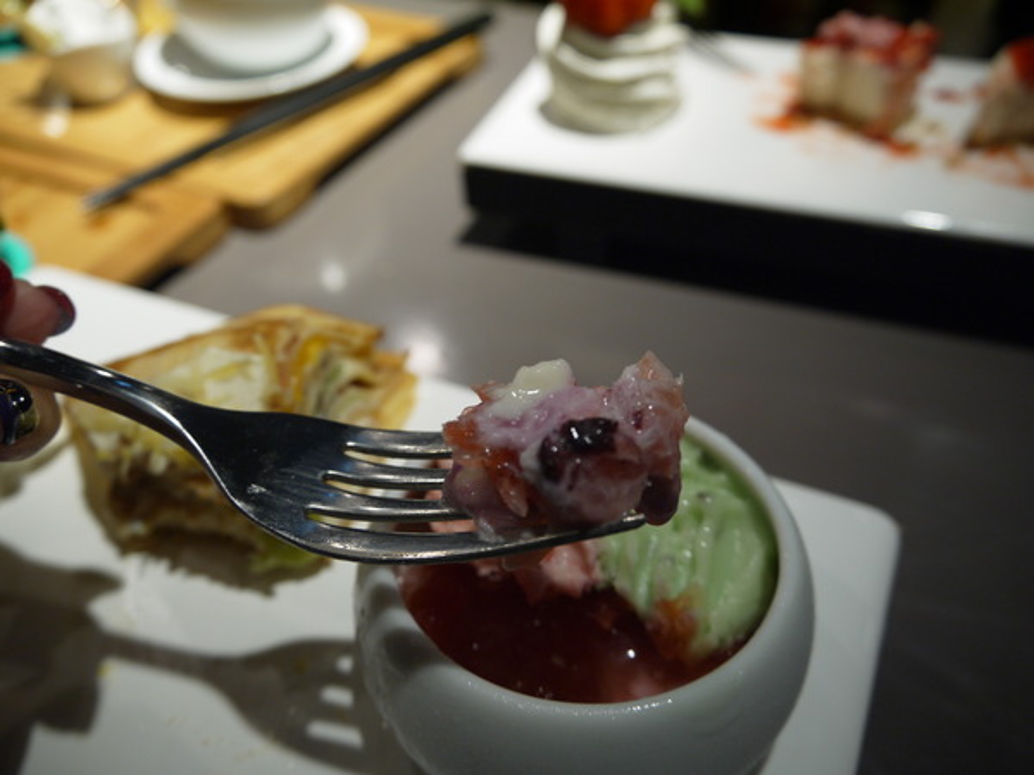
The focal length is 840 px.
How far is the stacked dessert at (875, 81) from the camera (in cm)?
39.9
